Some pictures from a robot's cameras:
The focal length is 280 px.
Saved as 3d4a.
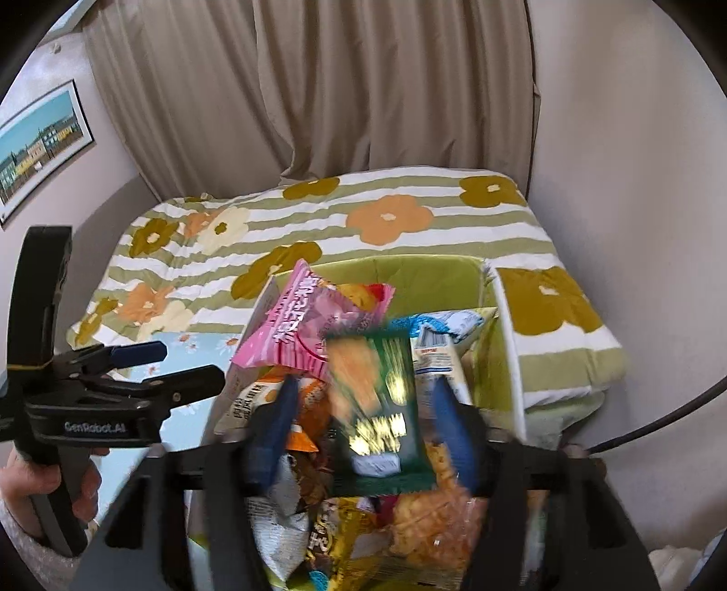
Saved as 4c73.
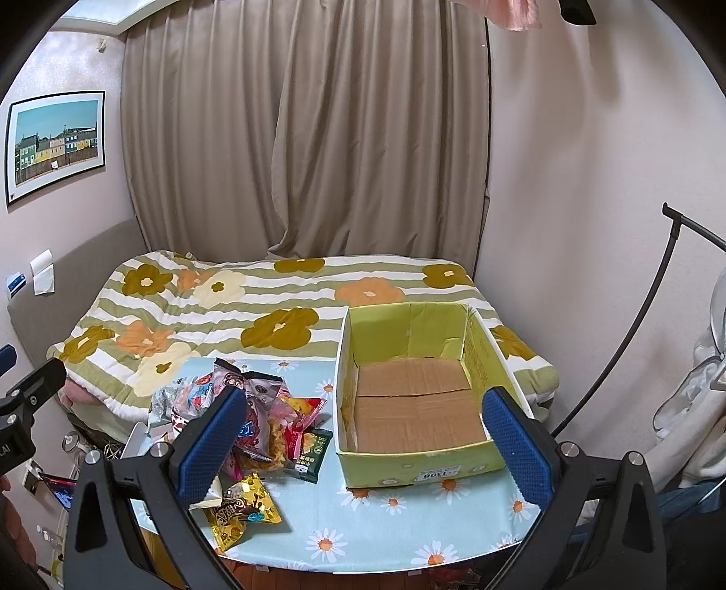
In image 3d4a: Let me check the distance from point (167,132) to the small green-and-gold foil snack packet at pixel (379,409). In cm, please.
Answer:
~185.3 cm
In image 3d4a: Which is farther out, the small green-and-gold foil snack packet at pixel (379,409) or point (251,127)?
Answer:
point (251,127)
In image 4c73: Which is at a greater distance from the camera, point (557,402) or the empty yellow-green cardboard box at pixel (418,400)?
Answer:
point (557,402)
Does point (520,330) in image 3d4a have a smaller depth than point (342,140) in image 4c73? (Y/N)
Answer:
Y
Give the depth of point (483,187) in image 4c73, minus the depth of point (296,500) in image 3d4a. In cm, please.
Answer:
119.0 cm
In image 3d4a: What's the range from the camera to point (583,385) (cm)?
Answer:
~39.2 cm
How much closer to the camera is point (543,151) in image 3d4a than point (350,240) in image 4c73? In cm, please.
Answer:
73.2 cm
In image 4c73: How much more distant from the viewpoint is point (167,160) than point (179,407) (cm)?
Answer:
~85.4 cm
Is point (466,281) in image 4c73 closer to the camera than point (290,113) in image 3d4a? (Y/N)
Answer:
N
